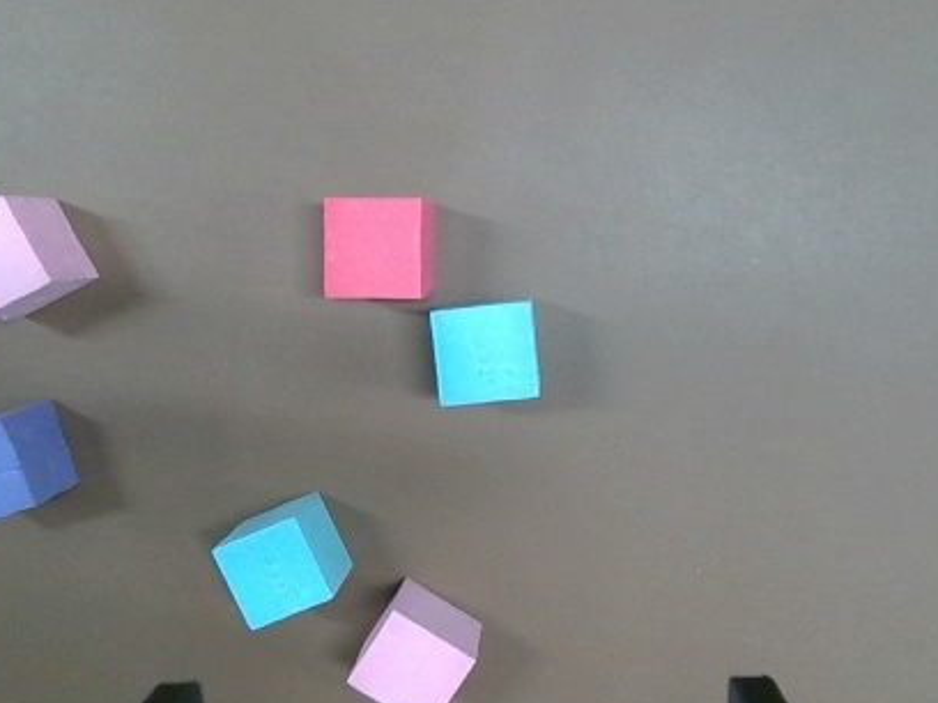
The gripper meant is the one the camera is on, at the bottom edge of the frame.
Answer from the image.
Query: Check: the red block at 375,237 lies to the left of the end effector?
Result: yes
Query: How far do I need to slide sideways to line up with the purple block at 421,649? Reply in plain English.
Result: The sideways correction needed to align the end effector with the purple block at 421,649 is 5.3 centimetres left.
Query: How far are the fingers' ends from the light blue block at 488,364? Reply in plain English.
Result: Measured at the fingertips, my distance to the light blue block at 488,364 is 38.2 centimetres.
Query: How much does the wrist need to advance for the fingertips to be even with the red block at 375,237? Reply in plain English.
Result: The gripper's remaining advance to be level with the red block at 375,237 is 38.2 centimetres.
